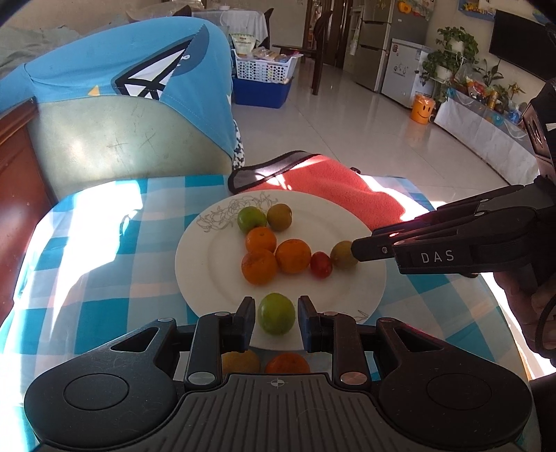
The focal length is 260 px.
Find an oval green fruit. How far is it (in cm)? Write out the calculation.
Position in the image: (252, 217)
Edge pixels: (237, 223), (263, 213)
Size in pixels = √((263 − 237)² + (223 − 213)²) = 28 px
Real size ≈ 2.8 cm
Distance from the camera = focal length × real size / size in pixels = 260 × 2.8 / 28 = 26.0 cm
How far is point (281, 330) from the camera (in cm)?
17.6
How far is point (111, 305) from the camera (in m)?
0.201
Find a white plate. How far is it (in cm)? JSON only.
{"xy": [211, 251], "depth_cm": 25.1}
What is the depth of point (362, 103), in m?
2.041
